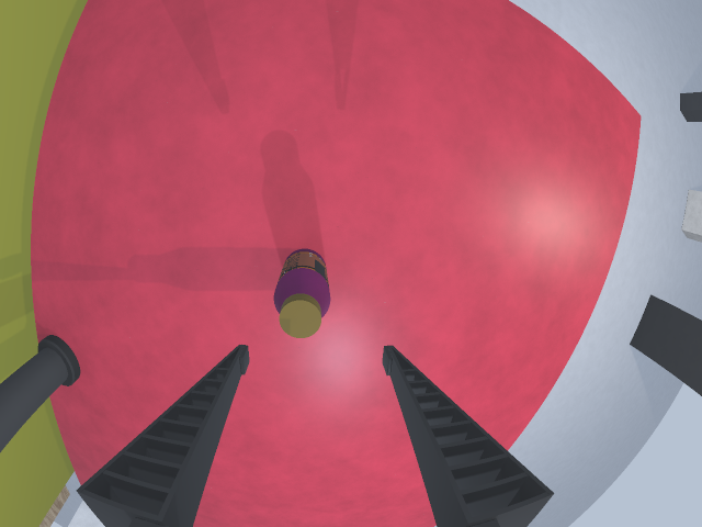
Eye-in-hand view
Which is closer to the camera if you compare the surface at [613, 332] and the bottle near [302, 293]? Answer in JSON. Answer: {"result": "bottle near [302, 293]"}
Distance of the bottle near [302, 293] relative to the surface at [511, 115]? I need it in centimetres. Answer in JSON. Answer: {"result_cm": 32.3}
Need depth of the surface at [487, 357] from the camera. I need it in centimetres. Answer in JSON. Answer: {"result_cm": 39.6}
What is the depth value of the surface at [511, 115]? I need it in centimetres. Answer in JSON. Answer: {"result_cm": 31.1}
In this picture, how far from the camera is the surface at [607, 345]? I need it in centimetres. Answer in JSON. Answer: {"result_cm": 131.0}
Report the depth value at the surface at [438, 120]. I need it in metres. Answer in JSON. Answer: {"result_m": 0.304}
